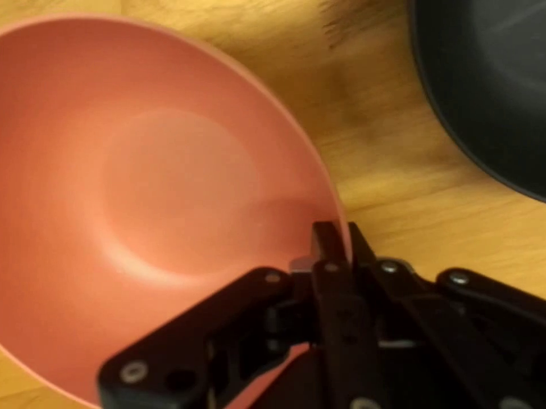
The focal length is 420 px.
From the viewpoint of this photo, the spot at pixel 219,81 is 6.7 inches away.
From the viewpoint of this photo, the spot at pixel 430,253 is 9.8 inches away.
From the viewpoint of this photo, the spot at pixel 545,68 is 7.9 inches away.
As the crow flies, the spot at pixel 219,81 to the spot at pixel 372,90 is 3.5 inches.
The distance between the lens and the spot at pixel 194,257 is 9.0 inches.
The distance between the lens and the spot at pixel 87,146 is 8.1 inches.
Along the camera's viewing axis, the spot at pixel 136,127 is 8.0 inches out.
